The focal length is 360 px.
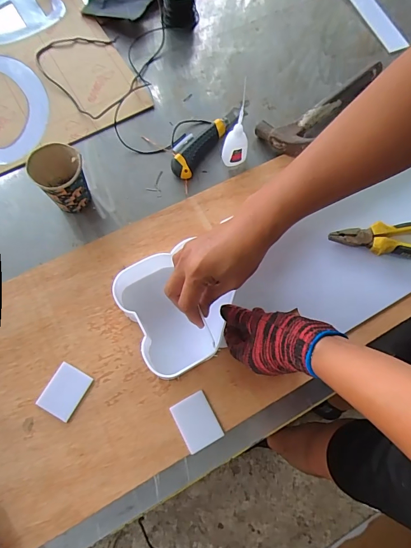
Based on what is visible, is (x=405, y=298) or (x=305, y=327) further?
(x=405, y=298)

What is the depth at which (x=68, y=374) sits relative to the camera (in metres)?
0.487

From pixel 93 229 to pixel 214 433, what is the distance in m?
0.363

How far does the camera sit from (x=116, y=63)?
69.2cm

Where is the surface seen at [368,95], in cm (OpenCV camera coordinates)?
(15.4, -16.9, 33.7)

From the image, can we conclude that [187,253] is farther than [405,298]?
No

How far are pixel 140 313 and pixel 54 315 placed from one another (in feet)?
0.410

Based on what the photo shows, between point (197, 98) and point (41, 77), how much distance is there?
0.296 metres

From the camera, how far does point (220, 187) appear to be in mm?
594

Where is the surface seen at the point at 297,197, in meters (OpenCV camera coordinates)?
(0.095, -0.079, 0.367)

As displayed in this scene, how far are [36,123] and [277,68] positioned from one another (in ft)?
1.557

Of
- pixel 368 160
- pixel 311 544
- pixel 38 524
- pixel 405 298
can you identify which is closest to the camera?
pixel 368 160

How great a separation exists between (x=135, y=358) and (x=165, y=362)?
44 millimetres

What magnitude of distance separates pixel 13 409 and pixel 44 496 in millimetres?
116

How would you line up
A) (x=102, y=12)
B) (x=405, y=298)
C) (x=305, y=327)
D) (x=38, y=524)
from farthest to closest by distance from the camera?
(x=102, y=12), (x=405, y=298), (x=38, y=524), (x=305, y=327)

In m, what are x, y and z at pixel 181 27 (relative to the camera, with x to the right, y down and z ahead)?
(-0.050, -0.507, 0.733)

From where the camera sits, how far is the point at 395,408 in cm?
29.5

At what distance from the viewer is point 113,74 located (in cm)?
68.3

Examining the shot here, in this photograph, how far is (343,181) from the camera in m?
0.361

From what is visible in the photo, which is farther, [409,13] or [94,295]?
[409,13]

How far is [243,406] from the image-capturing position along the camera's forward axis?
1.582 feet

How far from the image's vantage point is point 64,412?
0.471 m

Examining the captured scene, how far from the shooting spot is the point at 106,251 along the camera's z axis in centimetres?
55.1
